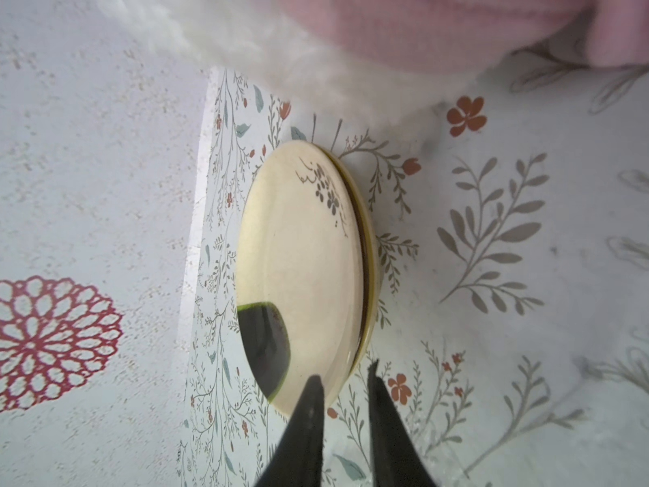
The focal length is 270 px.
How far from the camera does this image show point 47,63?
28.8cm

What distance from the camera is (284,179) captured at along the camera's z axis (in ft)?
0.63

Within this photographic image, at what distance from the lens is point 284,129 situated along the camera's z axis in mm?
223

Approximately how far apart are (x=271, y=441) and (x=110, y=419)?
0.36 metres

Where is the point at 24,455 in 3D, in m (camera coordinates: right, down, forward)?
(-0.395, 0.261, 0.397)

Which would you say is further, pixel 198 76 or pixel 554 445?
pixel 198 76

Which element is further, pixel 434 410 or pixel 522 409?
pixel 434 410

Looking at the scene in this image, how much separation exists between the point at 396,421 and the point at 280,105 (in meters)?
0.22

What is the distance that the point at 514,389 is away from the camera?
101 mm

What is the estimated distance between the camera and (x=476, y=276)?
11.1 centimetres

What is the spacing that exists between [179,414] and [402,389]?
480mm

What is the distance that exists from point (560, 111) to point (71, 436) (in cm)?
63.3

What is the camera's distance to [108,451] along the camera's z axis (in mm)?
463

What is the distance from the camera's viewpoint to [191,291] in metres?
0.43

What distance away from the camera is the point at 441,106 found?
12.1 cm

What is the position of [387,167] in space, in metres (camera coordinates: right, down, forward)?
(0.035, -0.039, 0.144)

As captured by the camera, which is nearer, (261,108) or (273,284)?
(273,284)
